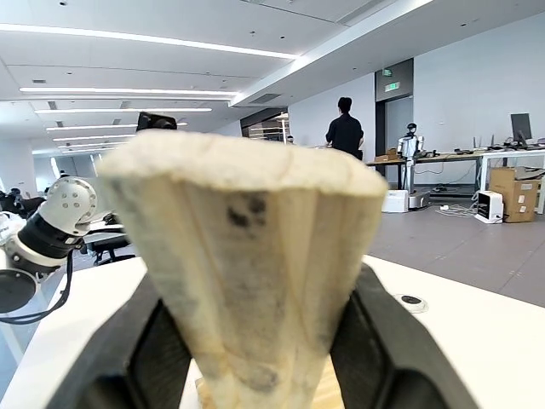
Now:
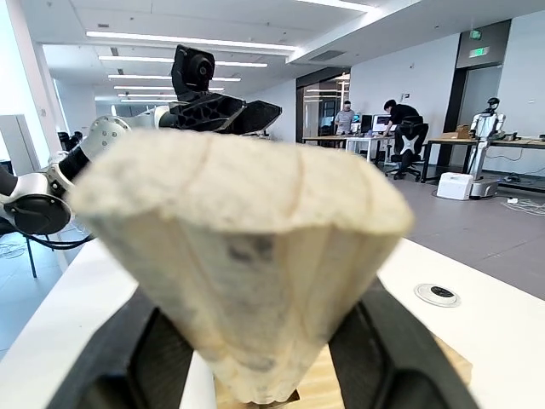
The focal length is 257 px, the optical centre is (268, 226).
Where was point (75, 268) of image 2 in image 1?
[39, 341]
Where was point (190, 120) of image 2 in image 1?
hidden
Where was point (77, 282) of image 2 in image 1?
[44, 356]
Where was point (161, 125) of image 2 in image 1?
hidden
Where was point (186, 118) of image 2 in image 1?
hidden
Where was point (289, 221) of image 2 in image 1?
moved
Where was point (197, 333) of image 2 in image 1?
on the gripper
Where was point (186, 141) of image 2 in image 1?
on the gripper
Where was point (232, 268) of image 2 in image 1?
moved
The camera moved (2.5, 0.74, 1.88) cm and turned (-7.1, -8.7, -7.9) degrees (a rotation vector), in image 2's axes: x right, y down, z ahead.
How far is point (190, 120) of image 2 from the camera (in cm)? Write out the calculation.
In image 1: hidden, so can't triangulate
Depth by eye ≈ 26.0 cm
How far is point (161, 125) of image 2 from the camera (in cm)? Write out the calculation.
In image 1: hidden, so can't triangulate
Depth by eye ≈ 28.6 cm
